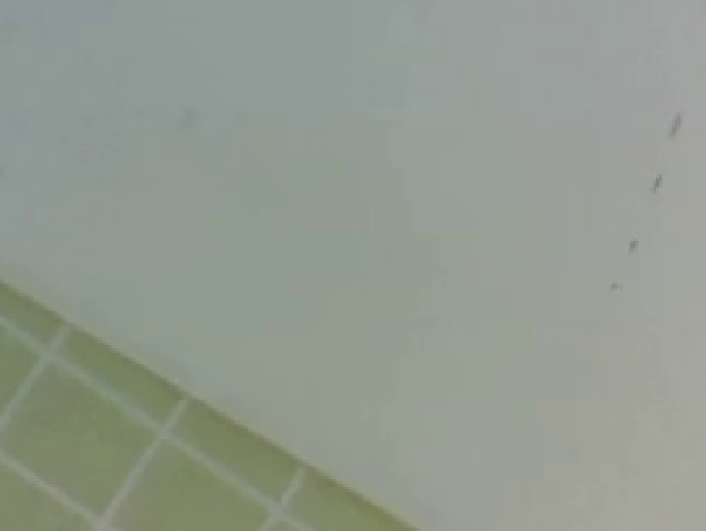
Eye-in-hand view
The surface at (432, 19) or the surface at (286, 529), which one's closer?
The surface at (432, 19)
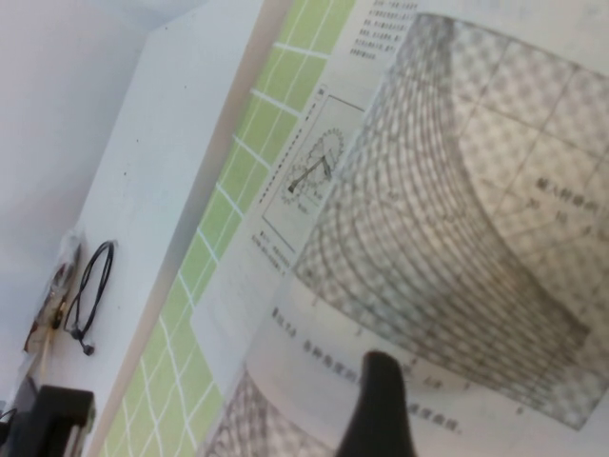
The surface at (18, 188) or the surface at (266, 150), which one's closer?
The surface at (266, 150)
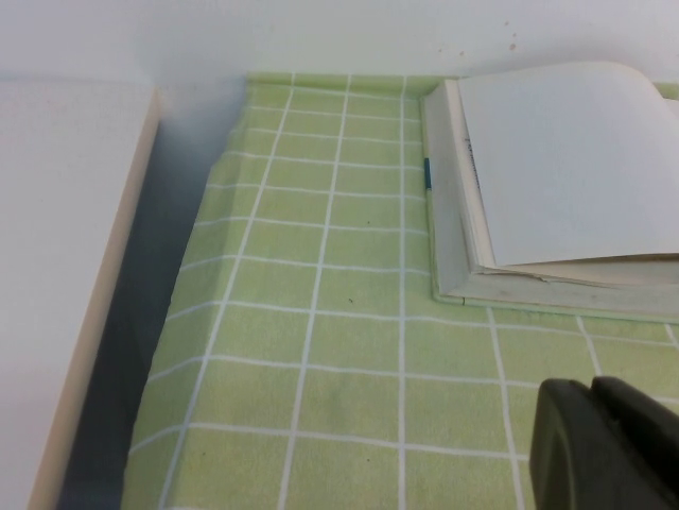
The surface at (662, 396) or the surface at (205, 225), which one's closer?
The surface at (662, 396)
